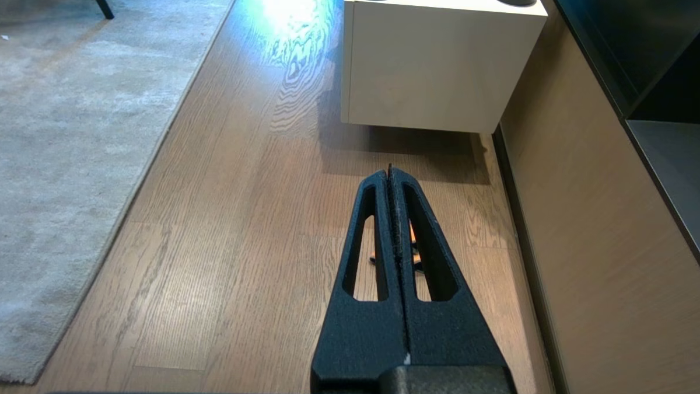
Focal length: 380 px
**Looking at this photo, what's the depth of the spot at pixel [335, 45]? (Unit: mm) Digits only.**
1320

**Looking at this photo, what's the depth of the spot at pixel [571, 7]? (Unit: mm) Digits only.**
721

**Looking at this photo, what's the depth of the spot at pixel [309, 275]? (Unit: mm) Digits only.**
789

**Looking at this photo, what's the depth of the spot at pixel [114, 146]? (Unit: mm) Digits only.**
974

